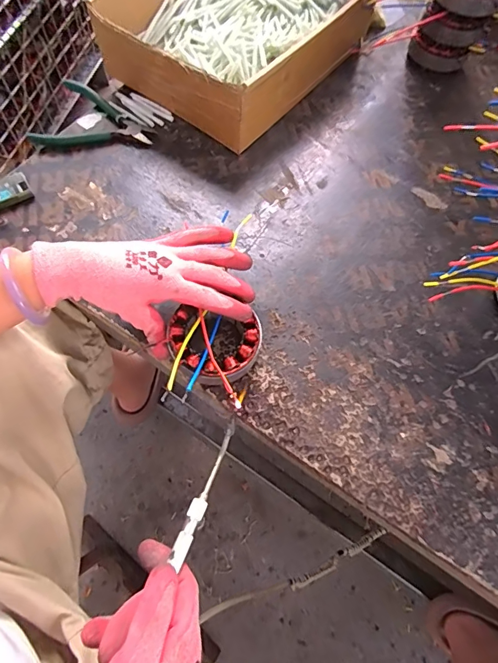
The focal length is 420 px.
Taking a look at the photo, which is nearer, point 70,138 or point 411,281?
point 411,281

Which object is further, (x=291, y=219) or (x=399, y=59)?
(x=399, y=59)

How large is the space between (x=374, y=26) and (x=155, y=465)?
0.889 metres

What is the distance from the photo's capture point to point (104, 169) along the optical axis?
1.685ft

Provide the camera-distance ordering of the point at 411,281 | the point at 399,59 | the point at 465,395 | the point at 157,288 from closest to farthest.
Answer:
the point at 157,288 < the point at 465,395 < the point at 411,281 < the point at 399,59

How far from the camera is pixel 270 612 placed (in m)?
0.794

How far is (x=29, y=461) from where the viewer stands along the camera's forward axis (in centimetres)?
42.6

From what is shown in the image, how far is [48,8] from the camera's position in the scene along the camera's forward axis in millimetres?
1026

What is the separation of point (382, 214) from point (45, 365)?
41.1cm

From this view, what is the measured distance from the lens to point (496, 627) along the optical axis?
0.605m

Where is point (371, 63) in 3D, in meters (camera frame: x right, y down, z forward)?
(0.182, -0.398, 0.625)

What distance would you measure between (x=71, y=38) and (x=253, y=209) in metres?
1.026

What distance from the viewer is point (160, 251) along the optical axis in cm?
38.1

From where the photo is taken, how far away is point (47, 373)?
0.418 meters

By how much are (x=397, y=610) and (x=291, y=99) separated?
0.898 meters

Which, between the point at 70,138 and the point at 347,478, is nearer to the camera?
the point at 347,478

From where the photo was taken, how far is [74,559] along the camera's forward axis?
0.462 metres

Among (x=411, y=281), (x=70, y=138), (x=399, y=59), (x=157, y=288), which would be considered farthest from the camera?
(x=399, y=59)

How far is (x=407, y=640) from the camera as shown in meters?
0.780

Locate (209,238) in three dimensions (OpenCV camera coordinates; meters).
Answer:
(-0.037, -0.088, 0.400)

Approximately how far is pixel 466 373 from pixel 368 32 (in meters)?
0.529

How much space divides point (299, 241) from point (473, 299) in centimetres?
20.3

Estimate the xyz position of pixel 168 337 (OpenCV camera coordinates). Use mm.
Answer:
(-75, 6, 388)
